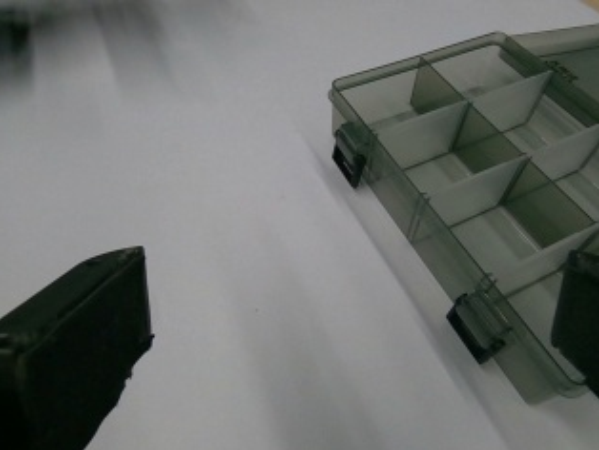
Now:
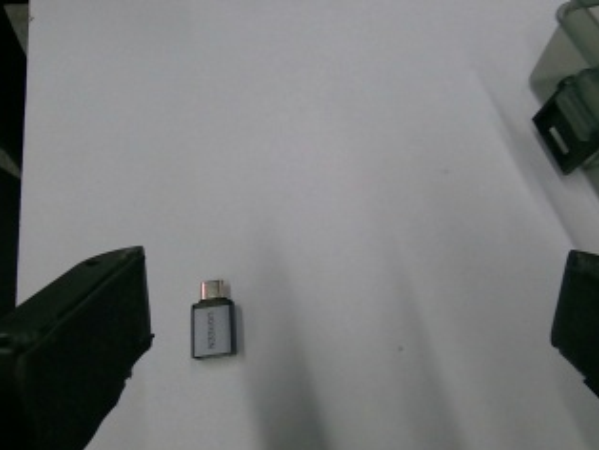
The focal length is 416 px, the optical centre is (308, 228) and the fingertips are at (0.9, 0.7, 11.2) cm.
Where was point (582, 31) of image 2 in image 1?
[340, 104]
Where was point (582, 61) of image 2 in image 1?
[344, 120]
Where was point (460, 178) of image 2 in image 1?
[291, 200]
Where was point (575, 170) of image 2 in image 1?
[361, 185]
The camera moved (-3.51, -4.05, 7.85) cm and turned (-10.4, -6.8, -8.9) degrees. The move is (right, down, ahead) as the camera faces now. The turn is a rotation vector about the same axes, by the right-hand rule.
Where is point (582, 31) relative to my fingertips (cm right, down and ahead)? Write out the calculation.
Same point in image 1: (340, 104)
Lens distortion: small
With the camera's turn undone = (340, 104) rotated by (10.4, 6.8, 8.9) degrees = (422, 24)
Parallax in x = 422 − 582 = -160 px
Pixels from centre = 422 − 308 = 114 px
Depth = (focal length × move right − pixels from centre × move ahead) ÷ parallax = (416 × (-3.51) − 114 × 7.85) ÷ (-160) = (-1460.16 − 894.9) ÷ (-160) = -2355.06 ÷ (-160) = 14.7 cm
Right of the camera ≈ 9.8 cm
Down from the camera ≈ -7.1 cm
From the fingertips = (right, down, depth) − fingertips = (9.8, -7.1, 14.7) − (0.9, 0.7, 11.2) = (8.9, -7.8, 3.5) cm
Is that point where the fingertips would close? no
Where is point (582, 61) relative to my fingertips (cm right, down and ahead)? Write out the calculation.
Same point in image 1: (344, 120)
Lens distortion: small
With the camera's turn undone = (344, 120) rotated by (10.4, 6.8, 8.9) degrees = (423, 43)
Parallax in x = 423 − 582 = -159 px
Pixels from centre = 423 − 308 = 115 px
Depth = (focal length × move right − pixels from centre × move ahead) ÷ parallax = (416 × (-3.51) − 115 × 7.85) ÷ (-159) = (-1460.16 − 902.75) ÷ (-159) = -2362.91 ÷ (-159) = 14.9 cm
Right of the camera ≈ 10.0 cm
Down from the camera ≈ -6.0 cm
From the fingertips = (right, down, depth) − fingertips = (10.0, -6.0, 14.9) − (0.9, 0.7, 11.2) = (9.1, -6.7, 3.7) cm
Is that point where the fingertips would close? no
